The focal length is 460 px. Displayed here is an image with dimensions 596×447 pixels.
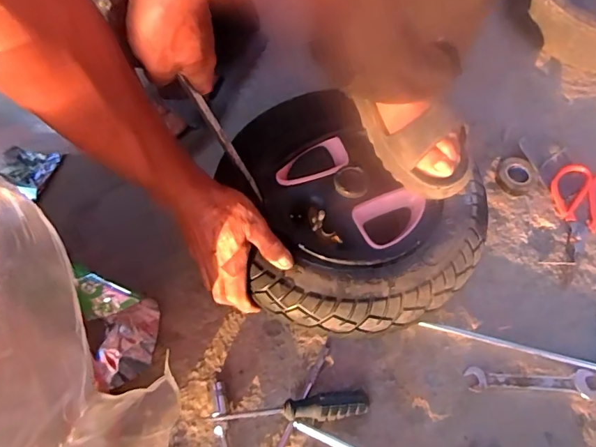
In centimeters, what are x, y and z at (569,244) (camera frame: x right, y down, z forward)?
(37.7, 2.9, 62.2)

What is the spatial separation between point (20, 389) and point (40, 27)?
0.675 ft

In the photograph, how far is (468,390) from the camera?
1.755ft

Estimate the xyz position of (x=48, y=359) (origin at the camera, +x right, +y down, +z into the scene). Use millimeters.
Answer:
(-132, 72, 246)

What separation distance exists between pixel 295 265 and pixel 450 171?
218 millimetres

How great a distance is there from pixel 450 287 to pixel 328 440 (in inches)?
8.53

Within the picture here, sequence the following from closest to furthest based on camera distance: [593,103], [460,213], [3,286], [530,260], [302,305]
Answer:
[3,286]
[302,305]
[460,213]
[530,260]
[593,103]

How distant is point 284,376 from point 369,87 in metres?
0.354

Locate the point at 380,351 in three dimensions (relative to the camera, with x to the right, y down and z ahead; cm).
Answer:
(10.1, 15.5, 55.2)

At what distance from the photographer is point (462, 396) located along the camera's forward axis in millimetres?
532

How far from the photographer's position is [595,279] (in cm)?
59.9

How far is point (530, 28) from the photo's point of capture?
0.806m

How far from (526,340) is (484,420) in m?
0.113

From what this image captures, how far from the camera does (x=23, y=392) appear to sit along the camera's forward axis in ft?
0.768

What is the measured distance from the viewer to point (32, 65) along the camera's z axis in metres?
0.288

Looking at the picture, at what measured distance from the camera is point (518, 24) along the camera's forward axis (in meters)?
0.819

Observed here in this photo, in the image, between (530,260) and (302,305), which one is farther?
(530,260)

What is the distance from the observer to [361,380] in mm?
541

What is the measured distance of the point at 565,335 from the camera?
0.560m

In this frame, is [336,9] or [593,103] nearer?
[336,9]

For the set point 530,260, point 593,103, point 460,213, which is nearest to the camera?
point 460,213

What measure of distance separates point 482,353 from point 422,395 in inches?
3.76
